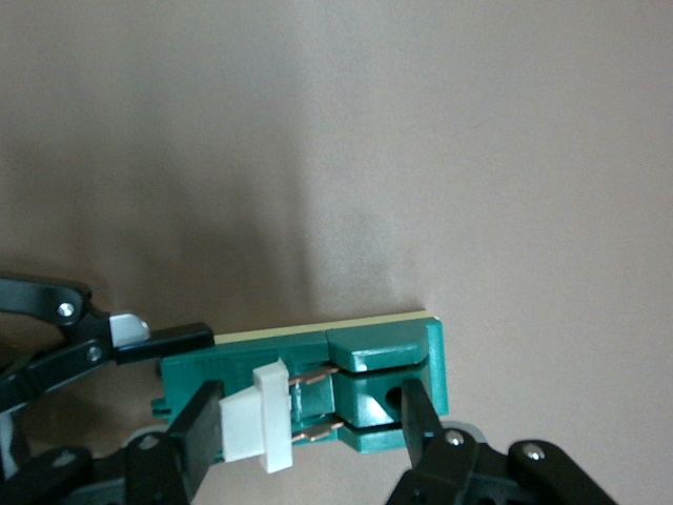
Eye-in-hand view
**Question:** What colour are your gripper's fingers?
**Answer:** They are mostly black.

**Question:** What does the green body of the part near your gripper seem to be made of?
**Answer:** It seems to be made of hard plastic.

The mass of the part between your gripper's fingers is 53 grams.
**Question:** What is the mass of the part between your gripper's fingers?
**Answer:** Its mass is 53 grams.

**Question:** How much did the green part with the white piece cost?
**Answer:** I can't tell its price from the photo.

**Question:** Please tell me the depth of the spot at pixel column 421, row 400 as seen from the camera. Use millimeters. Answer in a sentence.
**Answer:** The range from the camera to the spot at pixel column 421, row 400 is 136 mm.

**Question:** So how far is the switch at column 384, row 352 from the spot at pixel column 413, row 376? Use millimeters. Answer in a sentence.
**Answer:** The segment joining the switch at column 384, row 352 and the spot at pixel column 413, row 376 has a length of 15 mm.

